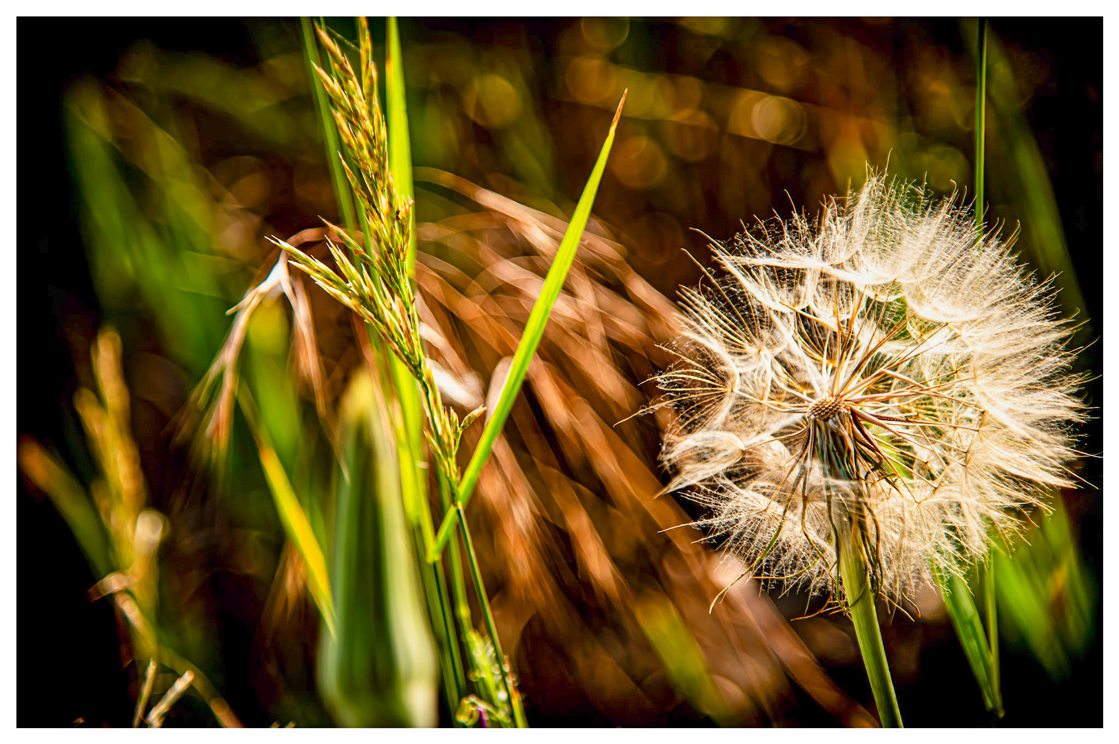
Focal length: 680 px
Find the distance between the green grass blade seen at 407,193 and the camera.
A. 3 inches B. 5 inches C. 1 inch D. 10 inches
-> B
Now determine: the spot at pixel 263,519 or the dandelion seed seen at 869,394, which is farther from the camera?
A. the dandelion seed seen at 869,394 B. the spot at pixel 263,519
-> B
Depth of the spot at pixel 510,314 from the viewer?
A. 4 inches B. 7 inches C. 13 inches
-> B
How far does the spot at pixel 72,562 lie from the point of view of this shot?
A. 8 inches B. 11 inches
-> A
